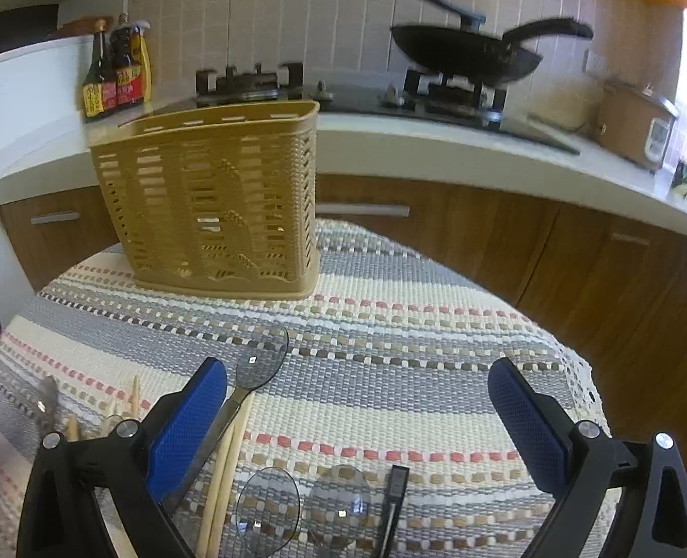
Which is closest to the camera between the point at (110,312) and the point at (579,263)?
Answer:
The point at (110,312)
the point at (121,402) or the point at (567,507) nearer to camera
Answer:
The point at (567,507)
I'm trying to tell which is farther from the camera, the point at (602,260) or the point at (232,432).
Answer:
The point at (602,260)
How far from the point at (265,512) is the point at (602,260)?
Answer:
22.8 in
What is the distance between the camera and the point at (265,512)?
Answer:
5.3 in
